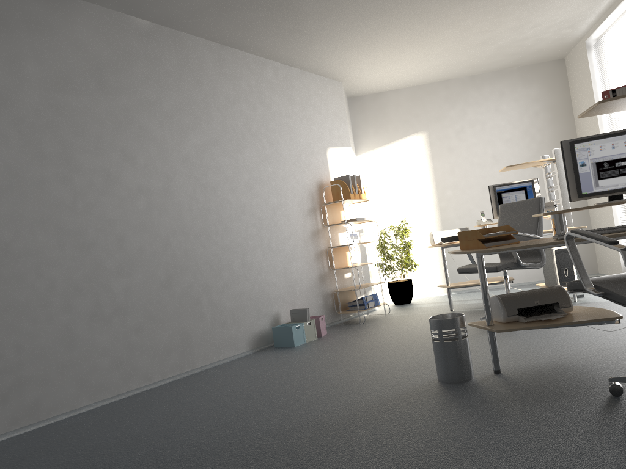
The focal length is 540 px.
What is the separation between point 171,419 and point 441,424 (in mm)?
1598

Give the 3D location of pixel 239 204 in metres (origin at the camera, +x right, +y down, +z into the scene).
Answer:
(-0.71, -0.29, 5.20)

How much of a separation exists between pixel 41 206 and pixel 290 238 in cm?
266

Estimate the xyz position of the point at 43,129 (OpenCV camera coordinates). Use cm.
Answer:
(-186, -73, 373)

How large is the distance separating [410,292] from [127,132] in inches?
167

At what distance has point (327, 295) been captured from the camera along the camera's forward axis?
6170 millimetres

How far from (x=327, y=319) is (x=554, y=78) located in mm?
4592

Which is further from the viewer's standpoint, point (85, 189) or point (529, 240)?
point (85, 189)

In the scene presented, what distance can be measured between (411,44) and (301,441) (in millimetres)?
4847

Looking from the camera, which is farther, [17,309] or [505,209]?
[505,209]

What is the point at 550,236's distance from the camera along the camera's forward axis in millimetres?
7392

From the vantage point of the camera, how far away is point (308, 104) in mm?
6378

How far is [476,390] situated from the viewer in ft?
9.46

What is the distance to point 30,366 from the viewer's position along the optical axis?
345 centimetres

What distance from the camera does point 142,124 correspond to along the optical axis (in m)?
4.41

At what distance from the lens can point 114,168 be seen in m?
4.14

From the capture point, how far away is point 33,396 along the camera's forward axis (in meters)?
3.44

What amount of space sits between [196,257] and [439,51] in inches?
152

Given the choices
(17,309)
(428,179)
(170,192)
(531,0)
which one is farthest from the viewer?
(428,179)

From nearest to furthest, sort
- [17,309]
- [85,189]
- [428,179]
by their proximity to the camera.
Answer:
[17,309]
[85,189]
[428,179]

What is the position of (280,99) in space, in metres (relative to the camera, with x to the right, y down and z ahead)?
(-0.36, -1.49, 5.95)

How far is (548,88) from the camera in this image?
24.3ft

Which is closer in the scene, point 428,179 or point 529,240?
point 529,240
